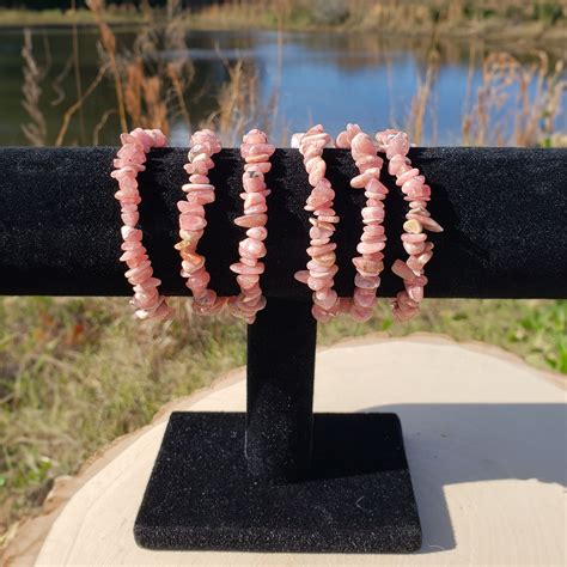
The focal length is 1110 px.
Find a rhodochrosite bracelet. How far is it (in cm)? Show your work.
Pixel: (370, 220)
Endpoints: (355, 125), (370, 316)
Apparent size = √((370 − 355)² + (316 − 125)²) = 192 px
Real size ≈ 6.5 cm
Distance from the camera = focal length × real size / apparent size = 1110 × 6.5 / 192 = 37.6 cm
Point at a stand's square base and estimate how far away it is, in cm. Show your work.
Pixel: (280, 512)
Endpoints: (146, 491), (412, 491)
Apparent size = 412 − 146 = 266 px
Real size ≈ 10.2 cm
Distance from the camera = focal length × real size / apparent size = 1110 × 10.2 / 266 = 42.6 cm
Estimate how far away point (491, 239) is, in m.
0.383
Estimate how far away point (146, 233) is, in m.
0.380
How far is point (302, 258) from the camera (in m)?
0.385
